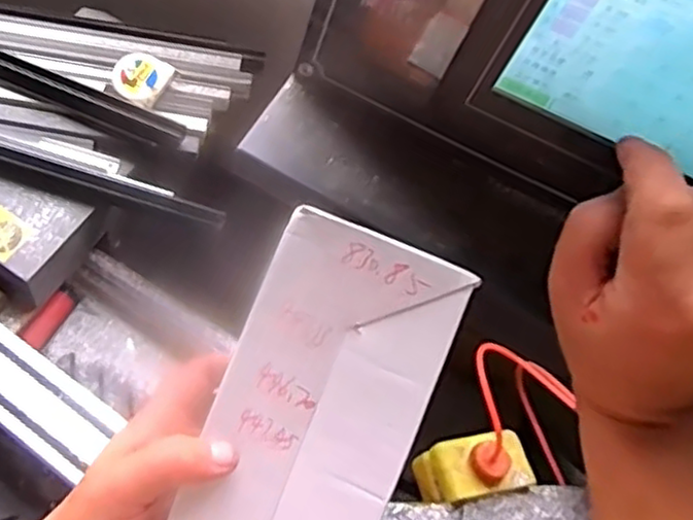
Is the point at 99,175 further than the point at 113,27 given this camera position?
No

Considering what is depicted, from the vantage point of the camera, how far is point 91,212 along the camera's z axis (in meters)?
0.745

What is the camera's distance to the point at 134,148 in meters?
0.787

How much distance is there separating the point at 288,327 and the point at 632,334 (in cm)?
14.3

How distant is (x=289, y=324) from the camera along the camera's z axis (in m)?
0.345

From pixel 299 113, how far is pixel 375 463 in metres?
0.195

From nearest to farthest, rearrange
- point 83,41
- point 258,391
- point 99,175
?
point 258,391 < point 99,175 < point 83,41

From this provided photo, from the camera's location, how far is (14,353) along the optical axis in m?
0.677

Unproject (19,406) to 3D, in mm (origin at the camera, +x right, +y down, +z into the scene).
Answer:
(-337, 152, 670)

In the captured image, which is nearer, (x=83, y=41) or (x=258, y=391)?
(x=258, y=391)

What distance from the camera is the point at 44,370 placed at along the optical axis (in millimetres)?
692

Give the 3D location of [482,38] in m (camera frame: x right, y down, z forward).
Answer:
(0.063, -0.110, 0.349)

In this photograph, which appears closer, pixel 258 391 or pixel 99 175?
pixel 258 391

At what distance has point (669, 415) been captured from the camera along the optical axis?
1.156ft

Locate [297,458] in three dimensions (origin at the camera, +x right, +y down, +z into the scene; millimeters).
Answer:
(-27, 94, 345)

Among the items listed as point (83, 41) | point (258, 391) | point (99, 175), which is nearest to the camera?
point (258, 391)

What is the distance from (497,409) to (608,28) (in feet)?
1.855

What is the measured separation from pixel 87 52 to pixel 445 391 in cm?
63.2

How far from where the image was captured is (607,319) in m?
0.316

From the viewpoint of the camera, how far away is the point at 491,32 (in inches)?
13.61

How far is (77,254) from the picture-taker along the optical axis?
774mm

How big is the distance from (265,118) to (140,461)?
202 millimetres

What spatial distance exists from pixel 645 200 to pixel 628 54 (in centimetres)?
7.6
